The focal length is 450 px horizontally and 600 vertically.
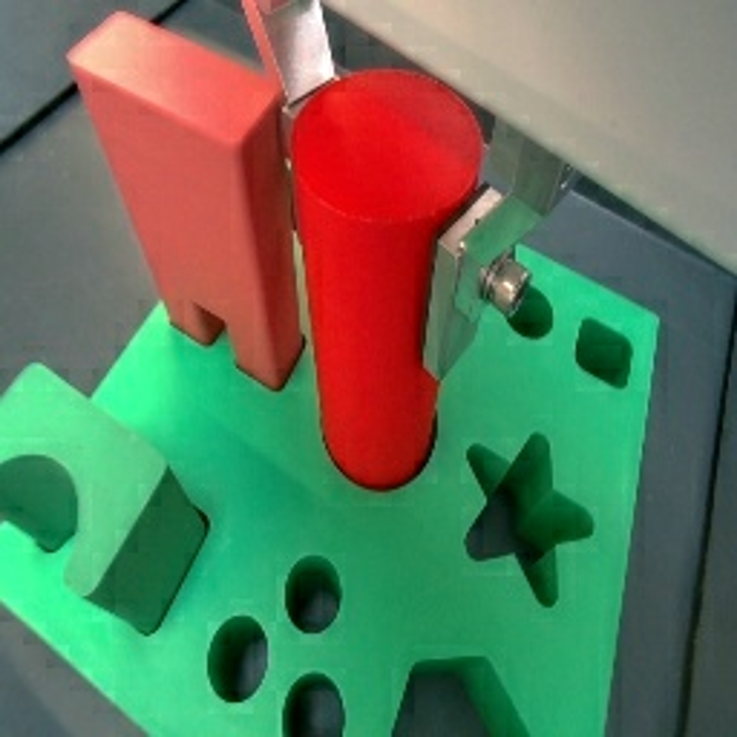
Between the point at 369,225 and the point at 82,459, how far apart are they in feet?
0.347

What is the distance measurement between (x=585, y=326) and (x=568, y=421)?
5.1 centimetres

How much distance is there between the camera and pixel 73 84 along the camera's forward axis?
375 mm

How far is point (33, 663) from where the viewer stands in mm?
205

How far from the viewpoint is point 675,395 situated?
273mm

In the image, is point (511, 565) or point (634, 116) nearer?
point (634, 116)

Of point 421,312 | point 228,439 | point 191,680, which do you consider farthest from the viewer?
point 228,439

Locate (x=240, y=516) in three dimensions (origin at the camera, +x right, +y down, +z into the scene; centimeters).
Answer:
(-4.9, 4.6, 18.5)

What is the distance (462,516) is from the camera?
0.188m

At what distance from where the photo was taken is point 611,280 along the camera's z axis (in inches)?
12.19

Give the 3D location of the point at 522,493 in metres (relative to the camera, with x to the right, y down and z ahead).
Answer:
(0.084, 0.049, 0.231)

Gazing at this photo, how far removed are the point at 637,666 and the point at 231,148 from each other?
0.244 metres

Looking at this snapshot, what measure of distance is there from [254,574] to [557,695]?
118mm

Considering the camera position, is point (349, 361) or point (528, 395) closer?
point (349, 361)

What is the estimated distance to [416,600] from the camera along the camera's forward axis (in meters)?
0.174

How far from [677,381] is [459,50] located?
0.276 m

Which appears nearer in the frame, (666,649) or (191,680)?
(191,680)

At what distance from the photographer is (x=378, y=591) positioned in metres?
0.175

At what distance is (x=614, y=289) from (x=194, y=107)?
11.27 inches

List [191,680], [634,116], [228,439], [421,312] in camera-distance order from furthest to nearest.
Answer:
[228,439]
[191,680]
[421,312]
[634,116]

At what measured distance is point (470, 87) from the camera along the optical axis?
0.256 feet

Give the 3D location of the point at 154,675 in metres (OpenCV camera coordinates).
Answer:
(-0.074, 0.083, 0.160)

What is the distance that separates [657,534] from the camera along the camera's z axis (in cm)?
23.9
